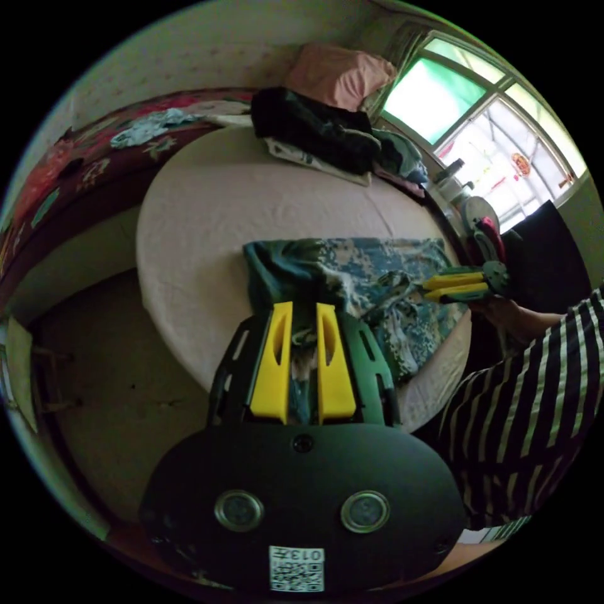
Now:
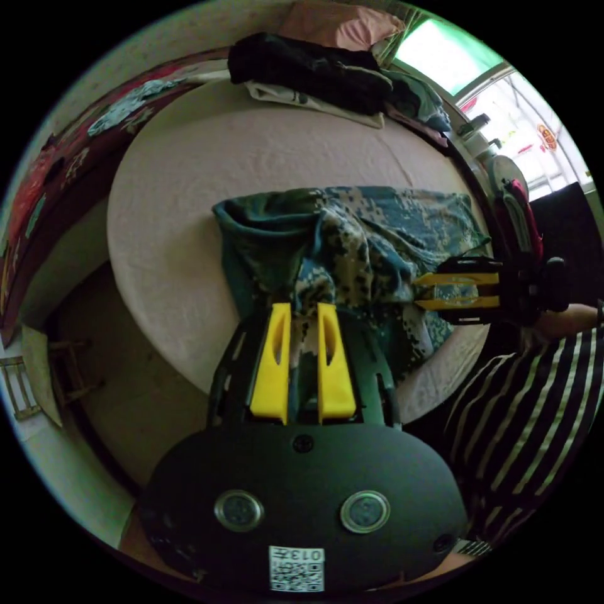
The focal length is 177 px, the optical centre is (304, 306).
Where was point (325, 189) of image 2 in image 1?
[327, 240]
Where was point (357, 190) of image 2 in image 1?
[350, 241]
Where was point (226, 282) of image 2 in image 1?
[251, 307]
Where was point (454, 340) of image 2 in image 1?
[436, 360]
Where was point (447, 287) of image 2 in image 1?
[425, 316]
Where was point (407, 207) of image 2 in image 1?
[389, 254]
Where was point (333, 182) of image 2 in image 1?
[332, 235]
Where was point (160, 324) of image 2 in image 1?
[187, 338]
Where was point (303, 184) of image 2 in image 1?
[310, 234]
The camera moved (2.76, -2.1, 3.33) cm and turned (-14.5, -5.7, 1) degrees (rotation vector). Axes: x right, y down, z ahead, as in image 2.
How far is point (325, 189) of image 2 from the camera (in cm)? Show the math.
Same point in image 1: (327, 240)
Lens distortion: too large to triangulate
Estimated depth ≈ 15.9 cm
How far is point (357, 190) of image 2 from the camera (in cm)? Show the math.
Same point in image 1: (350, 241)
Lens distortion: too large to triangulate
Estimated depth ≈ 17.2 cm
